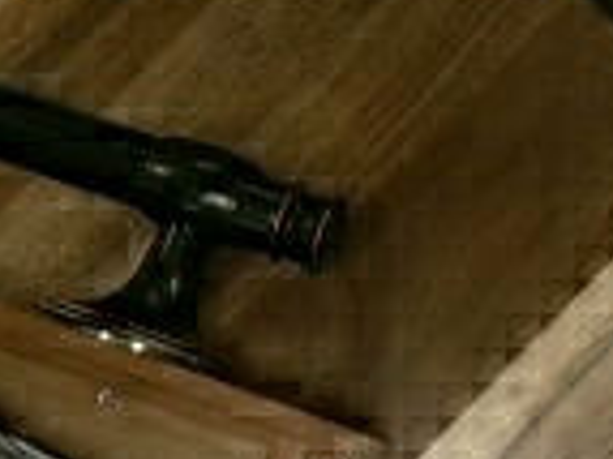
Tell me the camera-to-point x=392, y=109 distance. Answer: roughly 44 centimetres
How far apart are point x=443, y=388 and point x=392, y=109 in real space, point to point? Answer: roughly 9 centimetres
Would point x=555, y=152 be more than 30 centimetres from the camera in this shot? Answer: yes
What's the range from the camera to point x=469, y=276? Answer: roughly 43 centimetres
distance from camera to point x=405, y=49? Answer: roughly 45 centimetres
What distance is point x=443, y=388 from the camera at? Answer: roughly 42 centimetres
